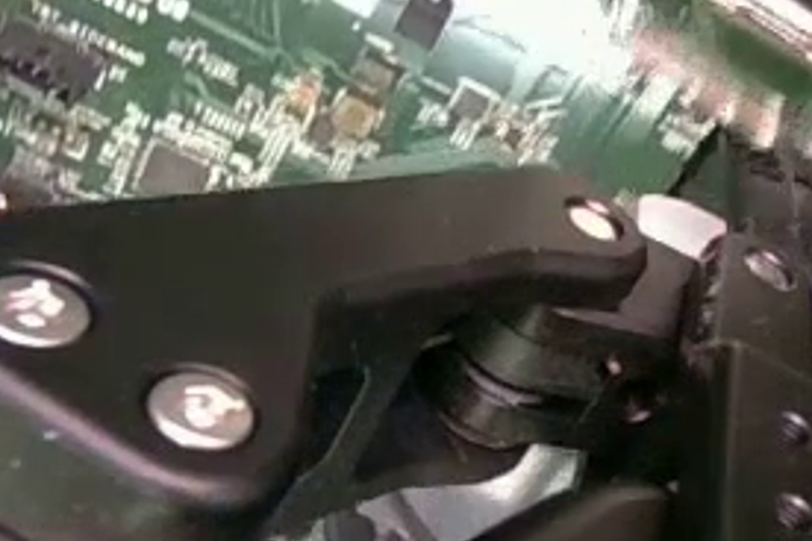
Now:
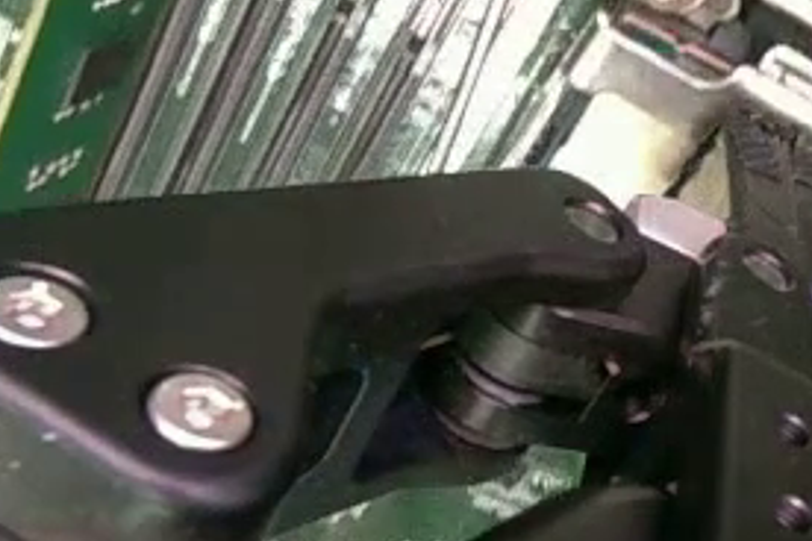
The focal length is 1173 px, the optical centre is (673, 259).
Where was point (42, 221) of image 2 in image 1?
on the gripper
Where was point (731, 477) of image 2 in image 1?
on the gripper
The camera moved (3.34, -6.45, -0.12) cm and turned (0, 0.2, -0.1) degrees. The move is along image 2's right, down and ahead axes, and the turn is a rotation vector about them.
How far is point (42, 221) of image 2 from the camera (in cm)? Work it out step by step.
Match in image 1: it moves with the camera, so can't triangulate
Depth by eye ≈ 7.5 cm
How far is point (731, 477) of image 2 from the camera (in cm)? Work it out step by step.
Match in image 1: it moves with the camera, so can't triangulate
Depth by eye ≈ 8.2 cm
